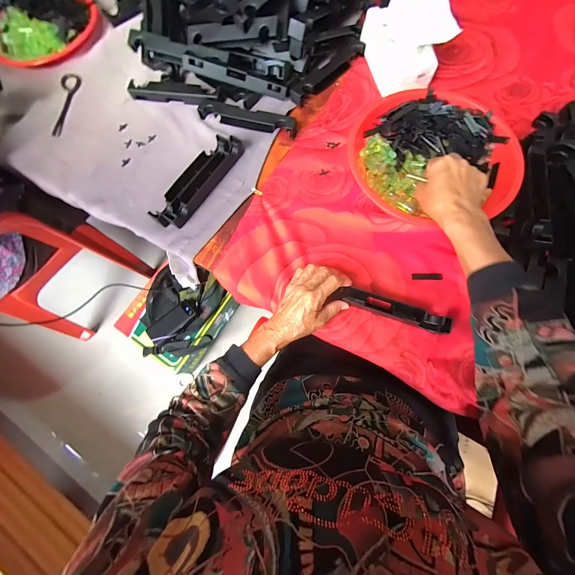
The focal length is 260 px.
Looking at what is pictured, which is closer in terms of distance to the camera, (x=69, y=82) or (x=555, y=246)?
(x=555, y=246)

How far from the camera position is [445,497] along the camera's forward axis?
9.44 inches

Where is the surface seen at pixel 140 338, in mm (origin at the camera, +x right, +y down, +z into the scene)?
(-477, 168, 858)

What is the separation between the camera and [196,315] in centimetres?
85.8

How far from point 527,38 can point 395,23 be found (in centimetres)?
33.5

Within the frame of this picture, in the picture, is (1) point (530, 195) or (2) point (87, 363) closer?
(1) point (530, 195)

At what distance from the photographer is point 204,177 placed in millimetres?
474

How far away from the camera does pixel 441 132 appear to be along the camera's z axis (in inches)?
16.63

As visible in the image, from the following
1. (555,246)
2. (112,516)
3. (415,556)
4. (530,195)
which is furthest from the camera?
(555,246)

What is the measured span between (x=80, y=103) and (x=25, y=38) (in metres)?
0.214

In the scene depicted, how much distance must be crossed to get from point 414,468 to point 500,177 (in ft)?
1.413

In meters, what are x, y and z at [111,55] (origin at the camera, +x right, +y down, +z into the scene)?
(-0.402, -0.532, 0.600)

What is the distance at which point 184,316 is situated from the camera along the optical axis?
2.810 feet

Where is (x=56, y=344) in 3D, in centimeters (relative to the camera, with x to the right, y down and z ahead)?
(-91.0, 22.5, 103.8)

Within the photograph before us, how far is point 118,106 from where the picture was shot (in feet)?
1.807

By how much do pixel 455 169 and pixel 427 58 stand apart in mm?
304

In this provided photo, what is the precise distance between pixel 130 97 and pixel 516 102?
78.3 cm

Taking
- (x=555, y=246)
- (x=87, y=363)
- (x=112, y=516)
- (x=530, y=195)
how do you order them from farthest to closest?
1. (x=87, y=363)
2. (x=555, y=246)
3. (x=530, y=195)
4. (x=112, y=516)

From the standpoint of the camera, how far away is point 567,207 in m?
0.412

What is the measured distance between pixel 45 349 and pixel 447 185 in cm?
141.9

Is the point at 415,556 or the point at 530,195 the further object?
the point at 530,195

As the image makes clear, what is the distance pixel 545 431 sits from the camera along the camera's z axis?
222 mm

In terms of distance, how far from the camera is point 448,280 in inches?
16.36
